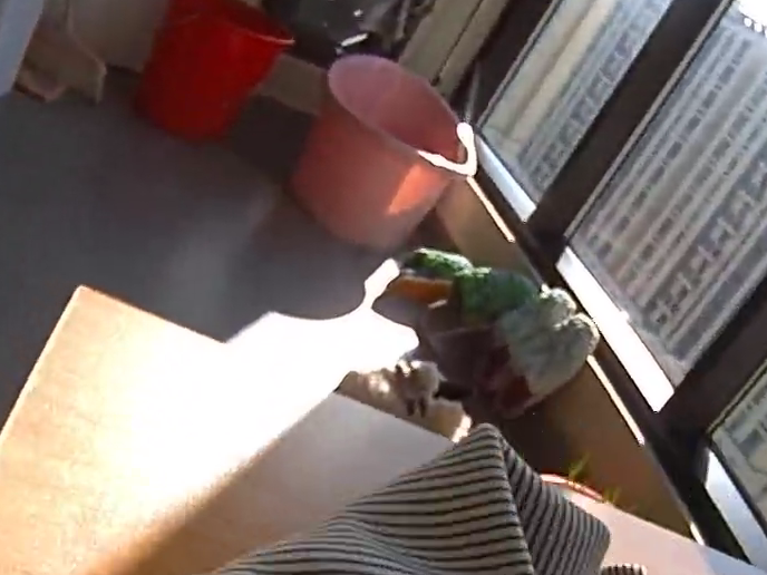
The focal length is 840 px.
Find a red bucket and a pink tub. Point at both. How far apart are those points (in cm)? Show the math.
Red bucket: pixel (219, 45), depth ~ 186.2 cm
Pink tub: pixel (386, 146), depth ~ 185.1 cm
Difference across the image ~ 48.1 cm
Depth difference = 186.2 - 185.1 = 1.1 cm
Distance = sqrt(difference across the image**2 + depth difference**2) = sqrt(48.1**2 + 1.1**2) = 48.1 cm
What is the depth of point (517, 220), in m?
2.035
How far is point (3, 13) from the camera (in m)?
1.492
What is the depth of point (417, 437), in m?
0.439
